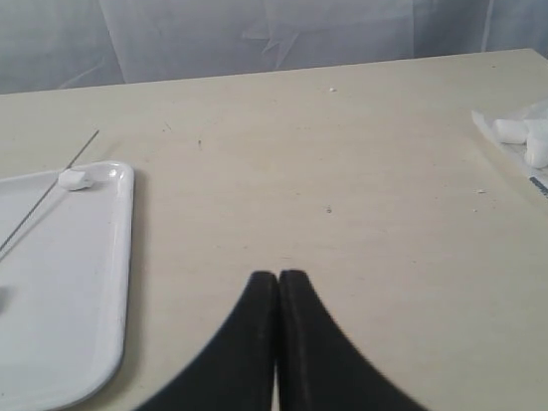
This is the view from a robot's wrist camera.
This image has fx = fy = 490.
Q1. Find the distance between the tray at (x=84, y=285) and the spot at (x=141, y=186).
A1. 12.9 centimeters

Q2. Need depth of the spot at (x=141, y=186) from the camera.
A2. 47.7 centimeters

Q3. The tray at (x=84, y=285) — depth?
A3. 37.6 centimeters

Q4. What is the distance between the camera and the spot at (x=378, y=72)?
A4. 65.4 centimeters

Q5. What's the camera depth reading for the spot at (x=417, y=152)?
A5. 48.4 centimeters

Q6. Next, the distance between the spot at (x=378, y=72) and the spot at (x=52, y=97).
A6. 44.5 centimeters

